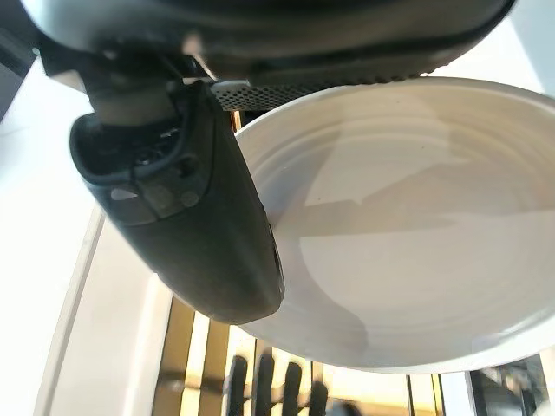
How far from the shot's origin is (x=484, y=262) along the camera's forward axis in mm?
130

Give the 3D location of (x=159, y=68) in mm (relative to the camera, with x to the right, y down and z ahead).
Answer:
(-21, -27, 48)

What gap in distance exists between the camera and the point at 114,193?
0.181 feet

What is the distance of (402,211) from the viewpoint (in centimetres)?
13.3

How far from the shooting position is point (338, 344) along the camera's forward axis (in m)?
0.171

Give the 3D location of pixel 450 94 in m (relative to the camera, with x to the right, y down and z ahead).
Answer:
(0.058, -0.041, 0.088)

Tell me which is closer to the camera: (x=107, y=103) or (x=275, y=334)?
(x=107, y=103)

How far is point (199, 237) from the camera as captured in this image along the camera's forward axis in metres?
0.064

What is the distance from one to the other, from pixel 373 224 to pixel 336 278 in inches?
1.68

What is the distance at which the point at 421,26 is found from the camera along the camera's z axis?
0.143 ft

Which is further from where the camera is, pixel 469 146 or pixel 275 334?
pixel 275 334

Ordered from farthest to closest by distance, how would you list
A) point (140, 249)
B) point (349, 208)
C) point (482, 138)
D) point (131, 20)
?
point (349, 208), point (482, 138), point (140, 249), point (131, 20)

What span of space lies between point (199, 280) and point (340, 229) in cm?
9.2

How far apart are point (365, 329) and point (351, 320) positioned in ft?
0.034

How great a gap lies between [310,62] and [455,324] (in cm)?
16.3

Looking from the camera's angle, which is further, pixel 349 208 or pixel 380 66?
pixel 349 208

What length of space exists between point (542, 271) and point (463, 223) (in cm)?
4.3

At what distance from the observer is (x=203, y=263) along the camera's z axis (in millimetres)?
70

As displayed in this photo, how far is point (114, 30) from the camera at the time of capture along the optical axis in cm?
4.2

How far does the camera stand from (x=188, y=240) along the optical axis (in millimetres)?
64

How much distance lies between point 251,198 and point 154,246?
0.027m

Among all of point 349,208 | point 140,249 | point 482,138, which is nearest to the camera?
point 140,249

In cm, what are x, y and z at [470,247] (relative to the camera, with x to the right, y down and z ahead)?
(9.5, 1.5, 13.0)
